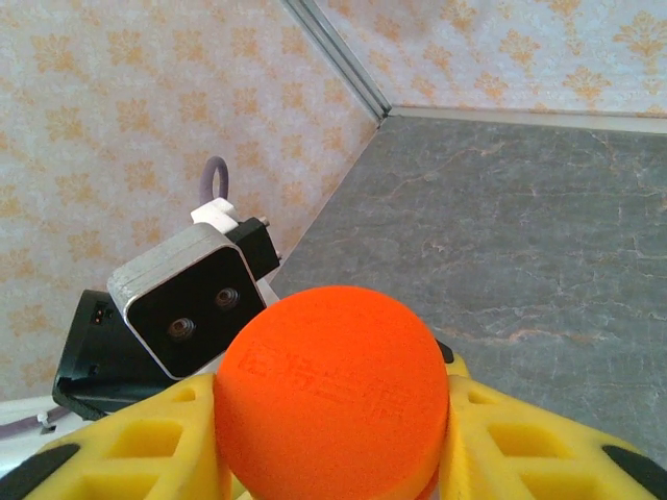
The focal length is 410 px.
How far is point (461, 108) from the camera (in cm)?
70.2
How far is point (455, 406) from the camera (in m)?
0.076
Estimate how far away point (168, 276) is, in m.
0.128
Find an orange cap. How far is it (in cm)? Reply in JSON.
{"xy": [331, 391], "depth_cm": 7.9}
